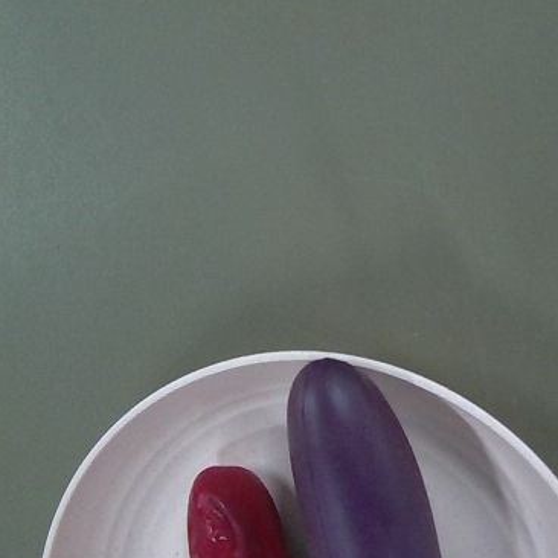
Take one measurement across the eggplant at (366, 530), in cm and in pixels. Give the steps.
Actual size: about 3.8 cm
Edge pixels: (307, 541), (432, 519)
Apparent size = sqrt((432 - 307)^2 + (541 - 519)^2) = 127 px
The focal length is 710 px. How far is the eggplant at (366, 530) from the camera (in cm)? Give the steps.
Depth = focal length * actual size / apparent size = 710 * 3.8 / 127 = 21.2 cm
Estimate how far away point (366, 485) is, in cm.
20.3
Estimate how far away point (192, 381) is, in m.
0.234
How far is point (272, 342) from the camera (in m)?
0.258
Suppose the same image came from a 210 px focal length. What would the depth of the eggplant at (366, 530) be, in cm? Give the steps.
Depth = focal length * actual size / apparent size = 210 * 3.8 / 127 = 6.3 cm
